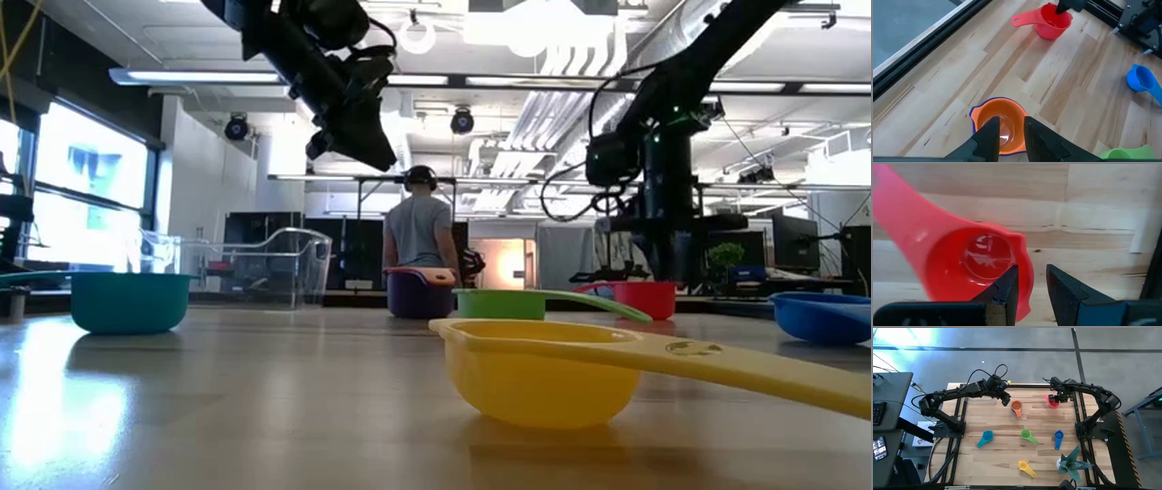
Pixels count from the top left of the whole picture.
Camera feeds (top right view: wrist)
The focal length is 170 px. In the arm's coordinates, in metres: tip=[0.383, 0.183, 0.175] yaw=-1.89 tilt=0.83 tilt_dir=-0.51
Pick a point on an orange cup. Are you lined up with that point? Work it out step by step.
Orange cup: at (1011, 119)
Where the gripper would land if lowered straight down: (982, 157)
Gap right in the image ≈ 0.038 m
Gap up in the image ≈ 0.053 m
Image right, in the arm's axes = (cos(yaw), sin(yaw)) = (cos(-1.89), sin(-1.89)) = (-0.314, -0.949)
Image up, in the arm's axes = (-sin(yaw), cos(yaw)) = (0.949, -0.314)
Move = gap right × image right + gap up × image up = 0.038 × (-0.314, -0.949) + 0.053 × (0.949, -0.314) = (0.038, -0.053) m
Target = tip + move = (0.383, 0.183) + (0.038, -0.053) = (0.421, 0.130) m
Length of the move = √(0.038² + (-0.053)²) = 0.065 m
Lined up (within 0.02 m)? 0.065 ≥ 0.02, so no
